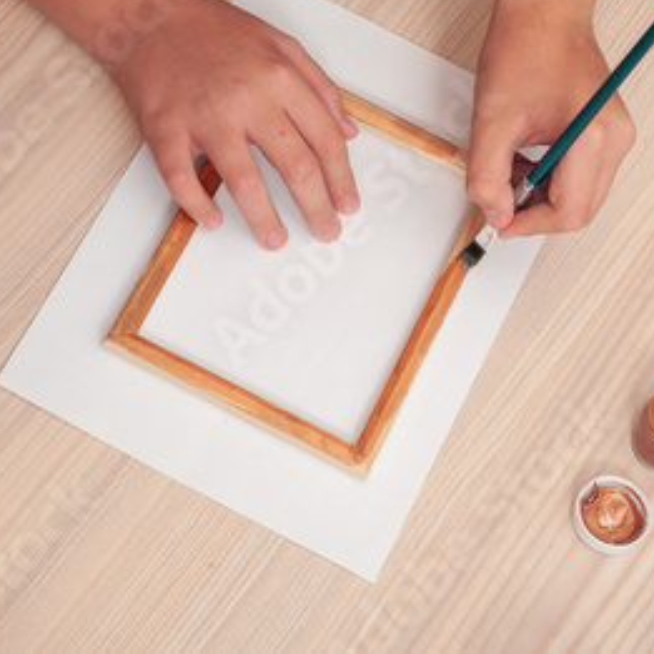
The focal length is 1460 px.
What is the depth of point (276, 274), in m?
0.69
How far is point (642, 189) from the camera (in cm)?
72.2
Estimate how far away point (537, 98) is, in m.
0.68
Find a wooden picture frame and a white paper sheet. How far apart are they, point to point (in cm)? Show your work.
Wooden picture frame: pixel (276, 412), depth ≈ 66.1 cm
White paper sheet: pixel (214, 429), depth ≈ 66.6 cm
Gap across the image ≈ 3.0 cm
Depth gap = 66.6 − 66.1 = 0.5 cm
Total distance = √(gap across the image² + depth gap²) = √(3.0² + 0.5²) = 3.0 cm
